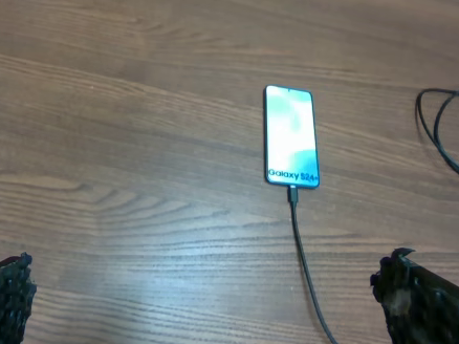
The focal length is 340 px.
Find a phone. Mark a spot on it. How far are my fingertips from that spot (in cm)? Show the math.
Where the fingertips would meet: pixel (191, 276), depth: about 9.5 cm
Phone: pixel (292, 165), depth: about 46.8 cm
Forward = object depth - fingertip depth = 46.8 - 9.5 = 37.3 cm
Right of the fingertips: about 13.6 cm
Down from the fingertips: about -2.1 cm
Total distance = sqrt(forward^2 + right^2 + down^2) = sqrt(37.3^2 + 13.6^2 + (-2.1)^2) = 39.8 cm
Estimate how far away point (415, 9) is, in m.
0.68
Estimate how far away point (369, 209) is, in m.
0.47
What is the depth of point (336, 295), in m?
0.41
